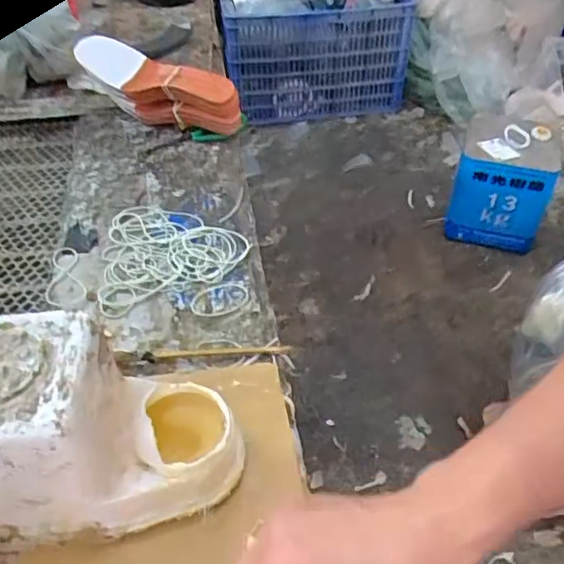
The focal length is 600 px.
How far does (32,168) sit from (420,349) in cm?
105.9

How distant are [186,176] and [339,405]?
77.0cm

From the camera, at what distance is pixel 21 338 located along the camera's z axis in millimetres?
381

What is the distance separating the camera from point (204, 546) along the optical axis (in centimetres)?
39.8

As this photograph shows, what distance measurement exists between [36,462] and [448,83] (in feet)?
6.86

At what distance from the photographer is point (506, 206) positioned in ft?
5.56

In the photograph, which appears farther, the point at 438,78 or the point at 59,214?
the point at 438,78

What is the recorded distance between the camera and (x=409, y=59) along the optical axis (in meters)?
2.08

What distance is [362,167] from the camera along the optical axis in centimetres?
205.5

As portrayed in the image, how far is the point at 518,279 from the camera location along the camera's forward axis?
1.73 meters

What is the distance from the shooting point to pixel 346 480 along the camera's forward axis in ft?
4.16

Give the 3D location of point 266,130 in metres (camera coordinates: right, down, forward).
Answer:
(-0.055, -0.539, 2.138)

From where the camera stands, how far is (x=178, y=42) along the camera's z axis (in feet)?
3.25

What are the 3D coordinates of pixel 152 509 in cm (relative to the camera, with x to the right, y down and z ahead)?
(-8.6, 15.1, 40.0)

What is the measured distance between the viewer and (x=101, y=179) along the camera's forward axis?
792mm

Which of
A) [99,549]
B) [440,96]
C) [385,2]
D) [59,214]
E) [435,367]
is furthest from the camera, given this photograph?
[440,96]

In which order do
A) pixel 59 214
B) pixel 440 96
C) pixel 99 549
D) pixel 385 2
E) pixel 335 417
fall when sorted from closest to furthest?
1. pixel 99 549
2. pixel 59 214
3. pixel 335 417
4. pixel 385 2
5. pixel 440 96

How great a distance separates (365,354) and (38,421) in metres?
1.23

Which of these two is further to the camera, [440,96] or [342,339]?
[440,96]

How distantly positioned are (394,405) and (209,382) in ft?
3.27

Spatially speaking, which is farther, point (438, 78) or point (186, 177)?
point (438, 78)

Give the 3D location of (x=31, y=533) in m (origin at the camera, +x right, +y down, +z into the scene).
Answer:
(-0.166, 0.166, 0.397)

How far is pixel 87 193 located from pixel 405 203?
136.3 centimetres
